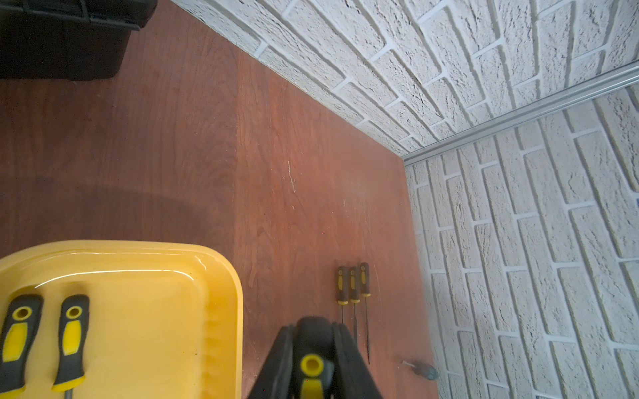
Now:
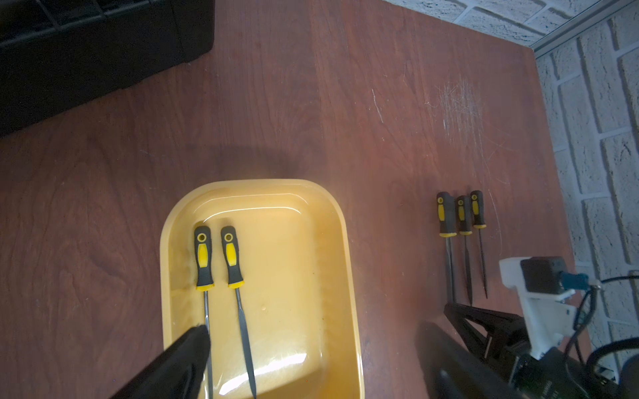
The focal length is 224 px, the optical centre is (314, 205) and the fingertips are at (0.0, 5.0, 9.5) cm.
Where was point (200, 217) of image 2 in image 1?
[31, 281]
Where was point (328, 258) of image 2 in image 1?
[217, 336]
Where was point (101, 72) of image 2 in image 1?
out of view
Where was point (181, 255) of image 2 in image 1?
out of view
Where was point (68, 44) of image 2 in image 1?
out of view
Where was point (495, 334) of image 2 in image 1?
out of view
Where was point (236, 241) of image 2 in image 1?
[87, 317]
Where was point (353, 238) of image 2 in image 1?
[251, 307]
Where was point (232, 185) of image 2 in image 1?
[96, 245]
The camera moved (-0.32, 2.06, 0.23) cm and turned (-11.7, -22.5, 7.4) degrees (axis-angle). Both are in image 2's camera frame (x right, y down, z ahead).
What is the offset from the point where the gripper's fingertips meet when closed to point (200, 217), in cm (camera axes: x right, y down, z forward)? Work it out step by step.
In image 1: (31, 281)
Lens distortion: small, but non-square pixels can throw off triangulation
Depth by eye ≈ 24.1 cm
Right of the camera = (x - centre x) · depth / focal length = (200 - 314) · 24.1 / 224 = -12.3 cm
Down from the camera = (y - centre y) · depth / focal length = (217 - 205) · 24.1 / 224 = 1.3 cm
Offset = (right, down, depth) - fingertips = (-12.3, 1.3, 24.1) - (0.0, 5.0, 9.5) = (-12.3, -3.7, 14.6) cm
If I closed now, would that point be between the fingertips? no
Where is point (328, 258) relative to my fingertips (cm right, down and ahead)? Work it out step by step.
In image 1: (217, 336)
Lens distortion: small, but non-square pixels can throw off triangulation
Depth by eye ≈ 26.3 cm
Right of the camera ≈ 1.6 cm
Down from the camera ≈ 5.8 cm
Offset = (right, down, depth) - fingertips = (1.6, 5.8, 26.3) - (0.0, 5.0, 9.5) = (1.6, 0.8, 16.8) cm
If I closed now, would that point be between the fingertips? no
